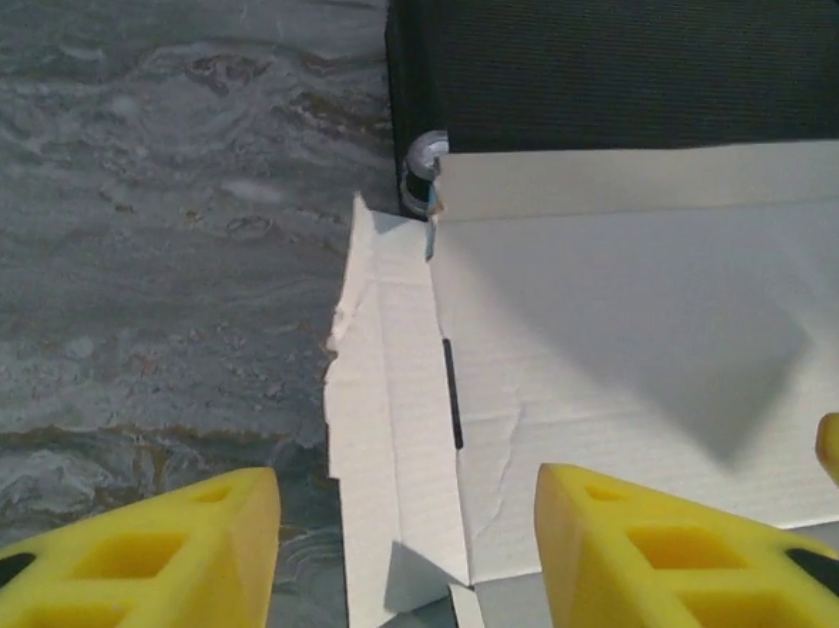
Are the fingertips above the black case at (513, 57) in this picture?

No.

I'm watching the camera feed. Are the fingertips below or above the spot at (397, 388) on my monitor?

In the picture, the fingertips are below the spot at (397, 388).

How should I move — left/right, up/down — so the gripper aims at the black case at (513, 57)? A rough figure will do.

Correction is 0.05 m right and 0.06 m up.

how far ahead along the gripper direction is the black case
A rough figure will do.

Approx. 0.23 m.

